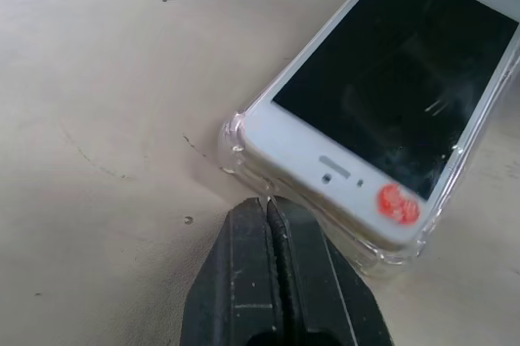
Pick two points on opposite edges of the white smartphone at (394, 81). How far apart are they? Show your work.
Physical size ≈ 5.9 cm
Opposite edges: (318, 33), (476, 133)
Size in the image = √((476 - 318)² + (133 - 33)²) = 187 px
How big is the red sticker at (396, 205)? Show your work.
Physical size ≈ 1.2 cm
Opposite edges: (380, 191), (414, 221)
Size in the image = √((414 - 380)² + (221 - 191)²) = 45 px
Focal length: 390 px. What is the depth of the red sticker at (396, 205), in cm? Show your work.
Distance = focal length × physical size / size in the image = 390 × 1.2 / 45 = 10.4 cm
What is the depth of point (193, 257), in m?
0.094
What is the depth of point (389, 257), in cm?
10.0
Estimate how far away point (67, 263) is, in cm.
9.0
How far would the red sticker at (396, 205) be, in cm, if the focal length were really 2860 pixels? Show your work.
Distance = focal length × physical size / size in the image = 2860 × 1.2 / 45 = 76.3 cm
